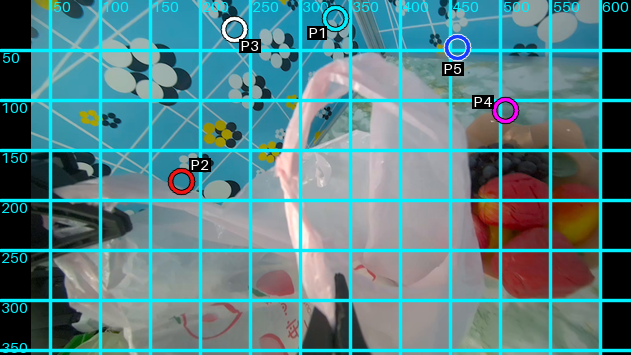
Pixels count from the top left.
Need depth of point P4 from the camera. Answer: 403 millimeters
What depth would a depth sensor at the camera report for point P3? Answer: 501 millimeters
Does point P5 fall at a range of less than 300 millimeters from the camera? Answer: no
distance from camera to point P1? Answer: 631 millimeters
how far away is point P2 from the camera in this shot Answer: 575 millimeters
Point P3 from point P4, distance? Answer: 647 millimeters
